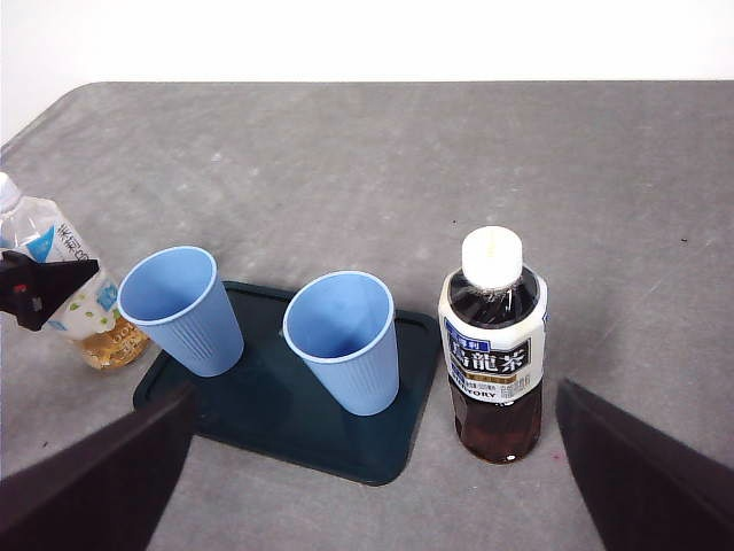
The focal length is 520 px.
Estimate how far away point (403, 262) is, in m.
0.54
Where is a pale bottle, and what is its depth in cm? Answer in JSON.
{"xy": [80, 311], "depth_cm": 44.7}
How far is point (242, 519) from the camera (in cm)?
39.7
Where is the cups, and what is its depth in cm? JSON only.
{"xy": [185, 311], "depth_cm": 40.4}
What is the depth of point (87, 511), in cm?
8.4
